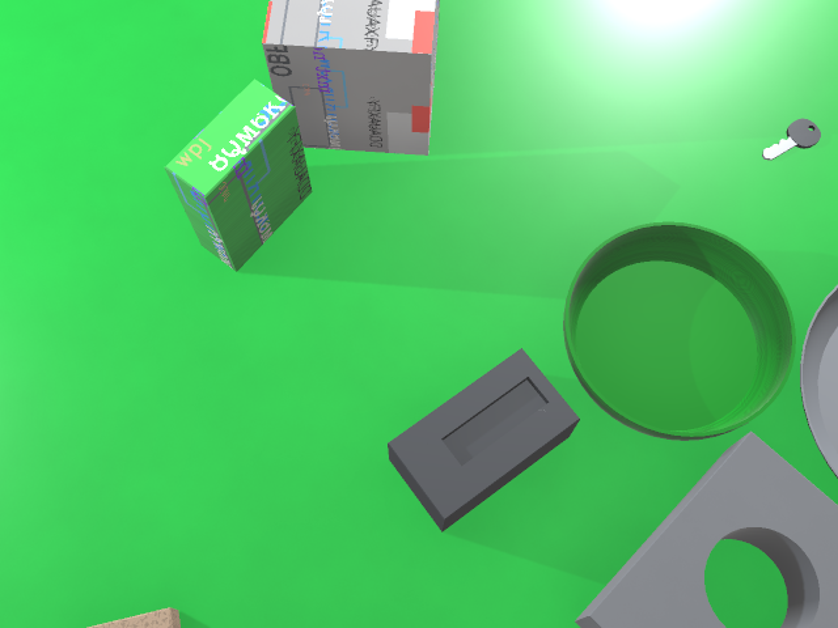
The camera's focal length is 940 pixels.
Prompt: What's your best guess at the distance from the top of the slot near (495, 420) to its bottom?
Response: Around 0.006 metres.

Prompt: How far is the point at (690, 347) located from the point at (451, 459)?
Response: Around 0.157 metres.

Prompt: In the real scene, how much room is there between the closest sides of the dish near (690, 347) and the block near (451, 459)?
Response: Around 0.016 metres.

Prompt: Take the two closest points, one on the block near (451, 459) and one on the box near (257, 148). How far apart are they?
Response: Around 0.141 metres.

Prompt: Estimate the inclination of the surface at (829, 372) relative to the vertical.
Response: Around 90 degrees.

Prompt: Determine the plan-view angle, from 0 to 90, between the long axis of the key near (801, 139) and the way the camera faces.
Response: Around 57 degrees.

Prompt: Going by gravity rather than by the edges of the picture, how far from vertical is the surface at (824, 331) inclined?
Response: Around 50 degrees.

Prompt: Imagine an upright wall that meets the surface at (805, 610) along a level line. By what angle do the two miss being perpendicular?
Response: Around 90 degrees.

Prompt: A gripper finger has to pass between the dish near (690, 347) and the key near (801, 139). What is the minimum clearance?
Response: Around 0.081 metres.

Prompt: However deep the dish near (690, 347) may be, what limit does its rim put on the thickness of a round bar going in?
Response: Around 0.118 metres.

